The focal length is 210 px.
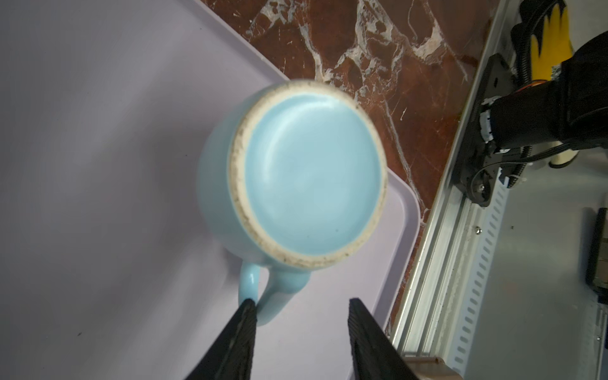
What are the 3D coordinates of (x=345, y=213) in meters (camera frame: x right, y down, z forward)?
(0.015, 0.008, 0.075)

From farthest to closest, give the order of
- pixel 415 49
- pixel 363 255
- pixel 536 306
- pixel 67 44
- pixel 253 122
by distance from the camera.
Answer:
pixel 536 306 > pixel 415 49 > pixel 363 255 > pixel 67 44 > pixel 253 122

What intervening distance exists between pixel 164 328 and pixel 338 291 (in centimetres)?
13.3

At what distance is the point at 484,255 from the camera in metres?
0.281

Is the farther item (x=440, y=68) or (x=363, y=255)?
(x=440, y=68)

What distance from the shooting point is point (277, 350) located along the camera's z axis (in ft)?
0.547

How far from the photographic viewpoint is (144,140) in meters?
0.137

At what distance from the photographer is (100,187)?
5.03 inches

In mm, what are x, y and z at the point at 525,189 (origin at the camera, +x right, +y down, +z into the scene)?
(342, 0, 328)

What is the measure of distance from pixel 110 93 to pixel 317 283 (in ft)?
0.630

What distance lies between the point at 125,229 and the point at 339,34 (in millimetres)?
230

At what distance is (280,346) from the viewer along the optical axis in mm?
168

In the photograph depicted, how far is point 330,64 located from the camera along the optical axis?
200 millimetres

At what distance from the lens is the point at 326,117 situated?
0.073 m

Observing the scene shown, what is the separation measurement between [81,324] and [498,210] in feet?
1.439

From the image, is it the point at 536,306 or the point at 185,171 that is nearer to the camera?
the point at 185,171

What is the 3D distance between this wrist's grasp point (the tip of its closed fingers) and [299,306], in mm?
91

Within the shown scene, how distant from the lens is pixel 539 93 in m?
0.232

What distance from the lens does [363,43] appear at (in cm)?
21.7

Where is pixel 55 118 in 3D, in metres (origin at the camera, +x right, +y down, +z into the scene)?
(-0.141, -0.038, 0.121)

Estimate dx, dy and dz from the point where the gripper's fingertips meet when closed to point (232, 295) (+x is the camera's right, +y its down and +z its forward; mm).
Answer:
(-50, 21, 61)

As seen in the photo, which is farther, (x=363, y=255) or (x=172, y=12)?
(x=363, y=255)

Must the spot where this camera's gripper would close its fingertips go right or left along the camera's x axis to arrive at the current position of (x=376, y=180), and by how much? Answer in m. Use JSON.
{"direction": "right", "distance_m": 0.028}

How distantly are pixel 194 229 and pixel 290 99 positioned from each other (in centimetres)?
11.8

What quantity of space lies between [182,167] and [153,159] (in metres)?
0.017

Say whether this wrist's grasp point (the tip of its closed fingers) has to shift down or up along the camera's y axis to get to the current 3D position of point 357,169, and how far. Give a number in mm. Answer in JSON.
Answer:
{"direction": "up", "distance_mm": 58}

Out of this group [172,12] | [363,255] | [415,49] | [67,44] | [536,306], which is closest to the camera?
[67,44]
